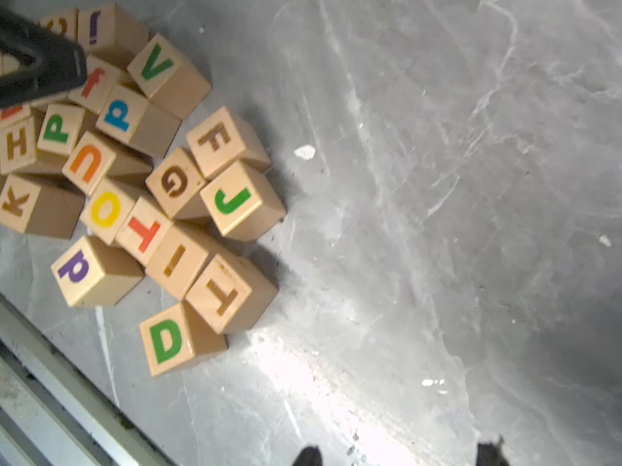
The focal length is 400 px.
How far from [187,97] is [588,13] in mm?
246

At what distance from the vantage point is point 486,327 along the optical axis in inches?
7.66

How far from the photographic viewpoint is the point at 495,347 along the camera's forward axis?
19.1 cm

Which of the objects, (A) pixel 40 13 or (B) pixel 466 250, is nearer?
(B) pixel 466 250

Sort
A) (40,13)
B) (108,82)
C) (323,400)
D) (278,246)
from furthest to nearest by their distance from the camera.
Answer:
(40,13) → (108,82) → (278,246) → (323,400)

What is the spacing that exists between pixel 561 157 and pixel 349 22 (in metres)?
0.15

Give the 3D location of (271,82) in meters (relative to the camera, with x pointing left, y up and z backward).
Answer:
(0.022, 0.091, -0.269)

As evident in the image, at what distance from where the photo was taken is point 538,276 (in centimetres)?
18.7

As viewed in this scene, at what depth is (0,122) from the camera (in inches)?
12.25

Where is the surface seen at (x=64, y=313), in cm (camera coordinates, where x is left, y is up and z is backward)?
(16.3, -5.2, -30.7)

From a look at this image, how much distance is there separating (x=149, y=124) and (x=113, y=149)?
1.01 inches

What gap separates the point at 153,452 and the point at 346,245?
0.17m

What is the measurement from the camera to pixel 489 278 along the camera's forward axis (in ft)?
0.65

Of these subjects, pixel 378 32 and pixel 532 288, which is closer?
pixel 532 288

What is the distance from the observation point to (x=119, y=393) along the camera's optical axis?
0.28 meters

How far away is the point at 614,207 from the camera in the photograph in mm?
177

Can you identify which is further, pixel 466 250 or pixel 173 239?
pixel 173 239

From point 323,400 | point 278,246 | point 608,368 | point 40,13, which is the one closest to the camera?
point 608,368

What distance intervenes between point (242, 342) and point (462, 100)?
0.610 ft

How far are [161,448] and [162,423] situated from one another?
1.4 centimetres

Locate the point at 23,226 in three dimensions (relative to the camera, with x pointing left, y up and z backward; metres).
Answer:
(0.175, 0.003, -0.289)

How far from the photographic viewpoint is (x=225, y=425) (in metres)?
0.25

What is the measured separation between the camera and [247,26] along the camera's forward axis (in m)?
0.28
